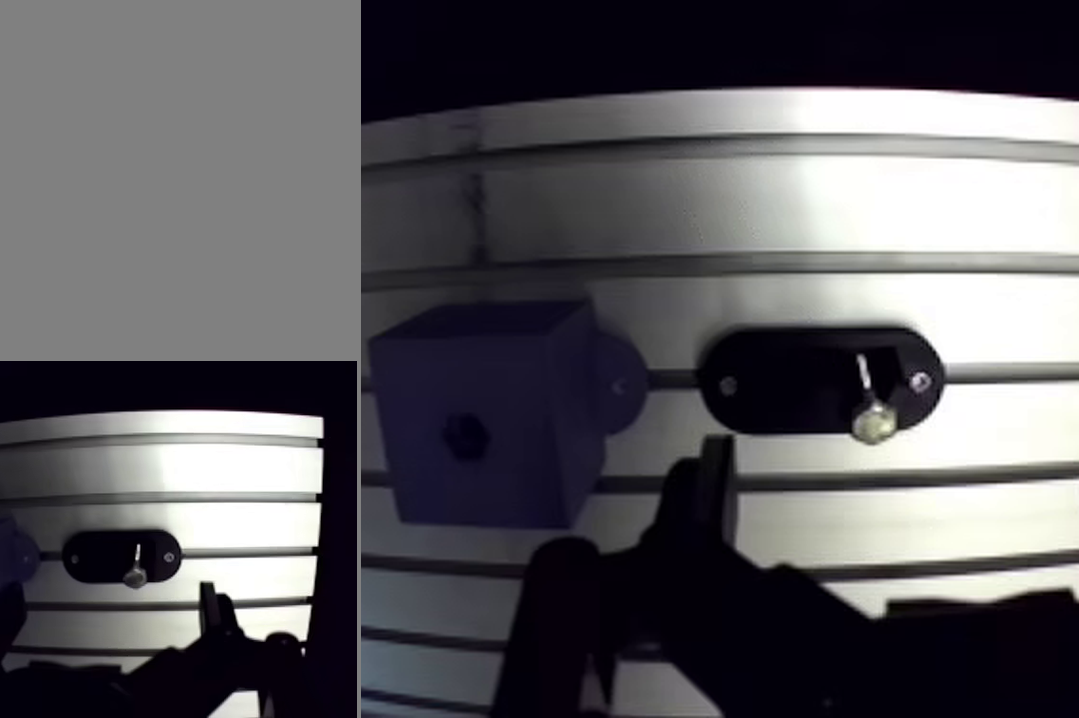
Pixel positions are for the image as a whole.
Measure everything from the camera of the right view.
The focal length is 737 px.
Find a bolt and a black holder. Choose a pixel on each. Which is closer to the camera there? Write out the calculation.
Bolt: at (870, 418), depth ≈ 26.8 cm
Black holder: at (784, 373), depth ≈ 30.5 cm
Comparison: 26.8 < 30.5
Answer: bolt
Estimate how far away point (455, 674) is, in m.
0.360
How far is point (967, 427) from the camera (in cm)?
32.7
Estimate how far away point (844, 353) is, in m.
0.303
